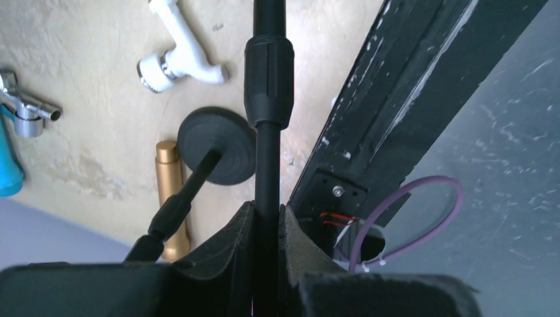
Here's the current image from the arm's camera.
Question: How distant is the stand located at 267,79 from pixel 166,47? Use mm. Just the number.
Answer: 232

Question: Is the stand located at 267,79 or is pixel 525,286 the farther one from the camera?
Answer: pixel 525,286

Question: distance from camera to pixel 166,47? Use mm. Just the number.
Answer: 306

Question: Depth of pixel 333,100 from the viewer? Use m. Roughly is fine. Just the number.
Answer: 0.30

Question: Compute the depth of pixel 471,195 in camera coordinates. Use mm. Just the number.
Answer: 325

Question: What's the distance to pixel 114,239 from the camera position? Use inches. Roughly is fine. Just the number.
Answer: 23

